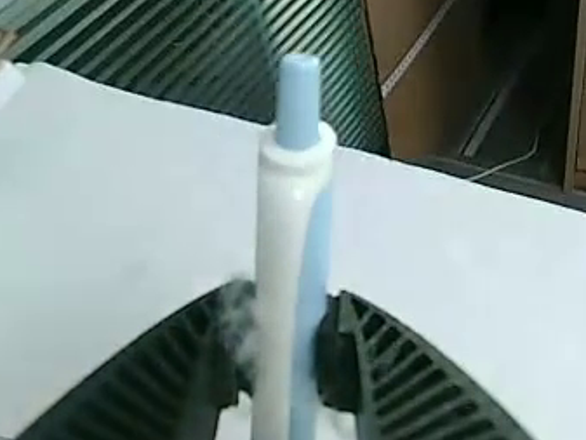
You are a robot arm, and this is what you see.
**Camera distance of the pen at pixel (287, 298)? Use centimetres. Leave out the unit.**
12.1

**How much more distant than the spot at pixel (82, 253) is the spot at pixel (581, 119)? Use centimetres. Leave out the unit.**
78.1

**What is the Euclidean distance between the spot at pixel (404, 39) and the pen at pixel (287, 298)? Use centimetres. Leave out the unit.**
127.2

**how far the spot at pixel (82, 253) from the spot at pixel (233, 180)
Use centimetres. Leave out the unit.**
11.9

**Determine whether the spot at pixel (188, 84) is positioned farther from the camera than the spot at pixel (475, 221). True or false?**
true

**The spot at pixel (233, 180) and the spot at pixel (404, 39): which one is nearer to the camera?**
spot at pixel (233, 180)

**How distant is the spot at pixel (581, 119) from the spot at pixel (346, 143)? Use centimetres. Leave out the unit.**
41.5

